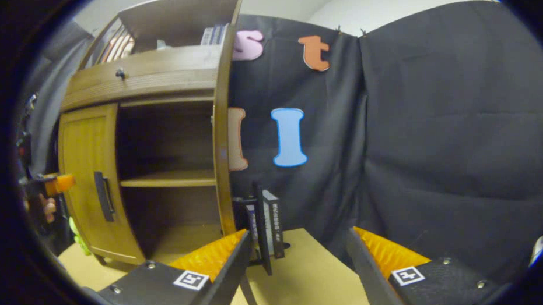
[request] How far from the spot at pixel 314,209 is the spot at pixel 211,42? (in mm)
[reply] approx. 1054 millimetres
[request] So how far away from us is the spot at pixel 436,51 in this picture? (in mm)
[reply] approx. 503 millimetres
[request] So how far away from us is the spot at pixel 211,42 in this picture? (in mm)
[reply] approx. 639 millimetres
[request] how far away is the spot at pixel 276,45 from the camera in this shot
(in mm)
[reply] approx. 898 millimetres
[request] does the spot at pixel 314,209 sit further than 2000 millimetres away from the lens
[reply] no
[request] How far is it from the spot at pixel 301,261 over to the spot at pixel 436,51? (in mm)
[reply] approx. 1296 millimetres
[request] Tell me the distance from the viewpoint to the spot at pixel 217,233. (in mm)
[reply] approx. 737 millimetres
